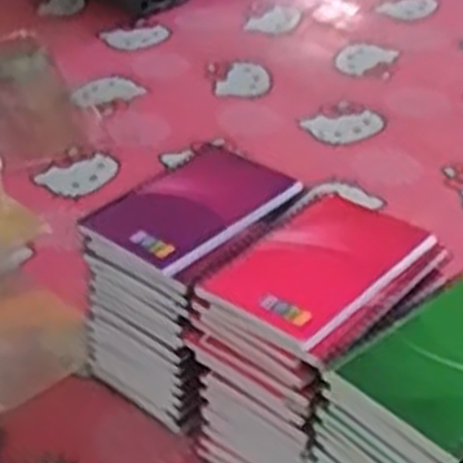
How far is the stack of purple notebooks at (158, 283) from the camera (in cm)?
71.2
